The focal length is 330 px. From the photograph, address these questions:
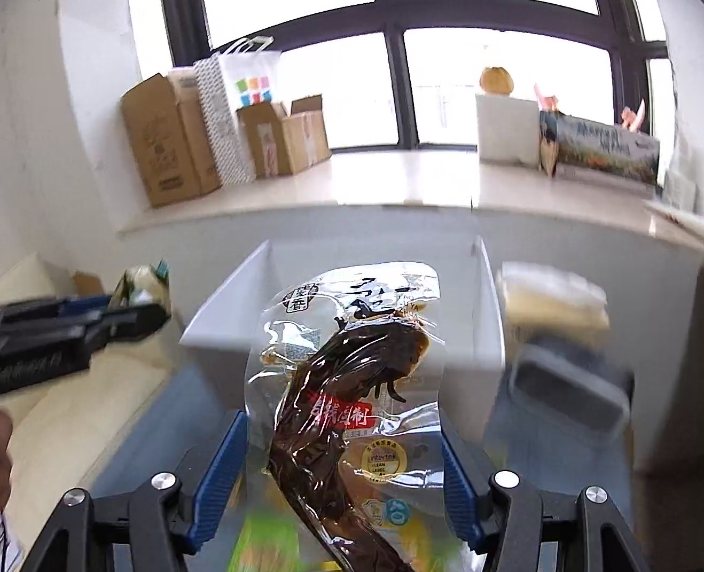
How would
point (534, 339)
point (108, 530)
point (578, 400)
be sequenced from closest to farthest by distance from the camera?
point (108, 530)
point (578, 400)
point (534, 339)

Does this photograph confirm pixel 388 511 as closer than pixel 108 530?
No

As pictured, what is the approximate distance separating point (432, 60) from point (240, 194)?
0.695 metres

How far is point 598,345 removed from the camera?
0.975 ft

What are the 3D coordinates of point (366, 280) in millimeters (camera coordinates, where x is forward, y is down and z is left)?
(148, -2, -6)

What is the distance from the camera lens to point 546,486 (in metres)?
0.216

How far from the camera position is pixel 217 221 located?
62.1 centimetres

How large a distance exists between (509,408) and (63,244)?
1.419 meters

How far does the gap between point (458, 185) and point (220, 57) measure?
2.237 ft

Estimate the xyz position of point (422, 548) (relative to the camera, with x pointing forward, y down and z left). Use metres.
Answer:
(0.190, 0.199, -0.059)

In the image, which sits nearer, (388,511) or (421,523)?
(388,511)

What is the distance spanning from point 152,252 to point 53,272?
2.329 feet

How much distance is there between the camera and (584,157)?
1.895 ft

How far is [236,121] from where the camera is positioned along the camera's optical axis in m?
0.762

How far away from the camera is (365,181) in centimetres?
64.3

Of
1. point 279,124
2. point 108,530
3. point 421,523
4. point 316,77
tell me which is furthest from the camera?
point 316,77

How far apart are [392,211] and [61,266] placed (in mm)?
1328

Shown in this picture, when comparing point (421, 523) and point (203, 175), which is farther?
point (203, 175)

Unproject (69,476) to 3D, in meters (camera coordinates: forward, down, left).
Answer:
(0.474, 0.440, 0.695)

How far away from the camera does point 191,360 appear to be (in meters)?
0.290

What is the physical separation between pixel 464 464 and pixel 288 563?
8.00 inches

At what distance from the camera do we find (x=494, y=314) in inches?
9.99

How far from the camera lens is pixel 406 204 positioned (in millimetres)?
494
